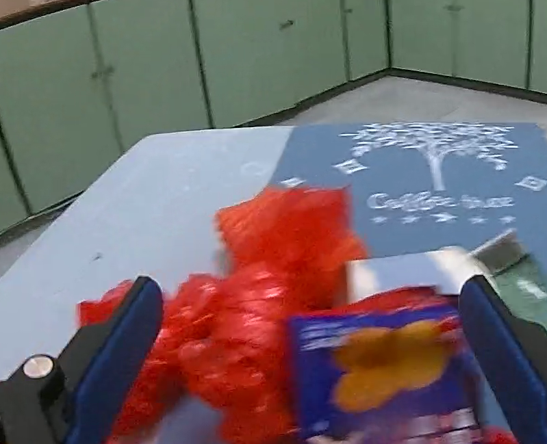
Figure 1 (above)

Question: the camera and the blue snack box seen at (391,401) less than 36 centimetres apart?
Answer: Yep.

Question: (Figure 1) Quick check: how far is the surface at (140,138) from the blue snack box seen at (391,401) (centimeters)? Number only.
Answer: 165.2

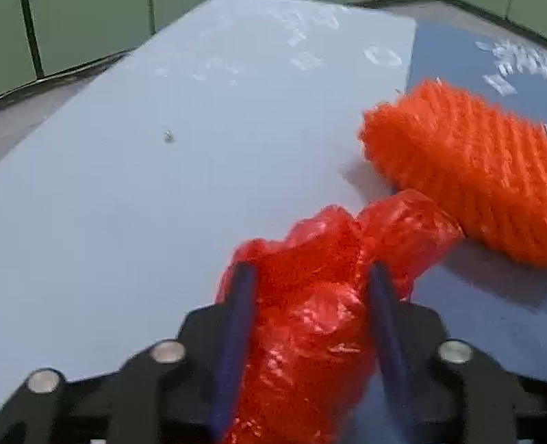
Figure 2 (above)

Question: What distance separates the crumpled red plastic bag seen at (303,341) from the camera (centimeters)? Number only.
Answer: 10.2

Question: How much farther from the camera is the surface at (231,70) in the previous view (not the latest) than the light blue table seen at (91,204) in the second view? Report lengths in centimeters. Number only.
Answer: 160.2

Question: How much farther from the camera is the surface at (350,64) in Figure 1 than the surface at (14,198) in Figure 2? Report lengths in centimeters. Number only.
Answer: 209.0

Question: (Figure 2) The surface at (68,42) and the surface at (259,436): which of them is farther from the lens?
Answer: surface at (68,42)

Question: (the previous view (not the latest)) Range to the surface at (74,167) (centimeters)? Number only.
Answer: 150.1

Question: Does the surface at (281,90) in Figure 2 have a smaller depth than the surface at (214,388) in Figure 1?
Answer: Nope.

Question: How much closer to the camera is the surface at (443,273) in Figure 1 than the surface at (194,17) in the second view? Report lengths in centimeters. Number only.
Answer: 18.1

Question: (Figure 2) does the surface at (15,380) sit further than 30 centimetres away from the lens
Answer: Nope.

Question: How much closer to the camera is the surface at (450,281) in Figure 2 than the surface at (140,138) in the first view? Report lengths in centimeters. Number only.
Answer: 147.3

